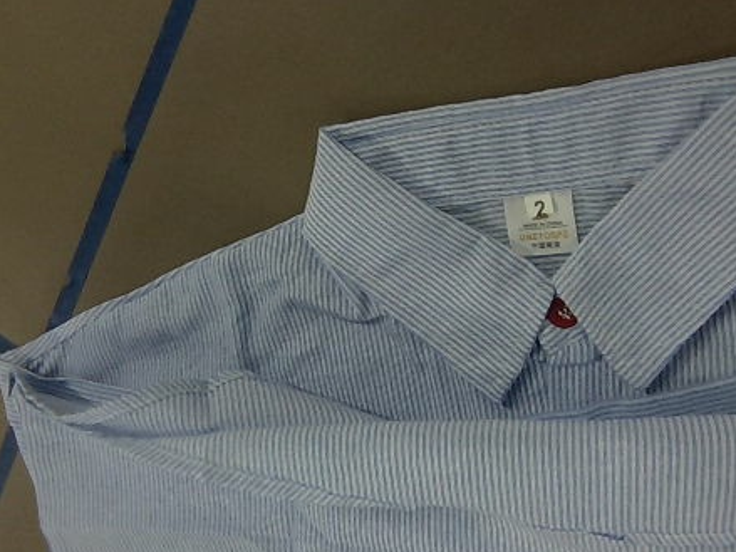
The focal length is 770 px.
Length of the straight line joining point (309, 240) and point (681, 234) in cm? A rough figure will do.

14

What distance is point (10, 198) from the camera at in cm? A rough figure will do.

37

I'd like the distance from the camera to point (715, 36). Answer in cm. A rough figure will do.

26

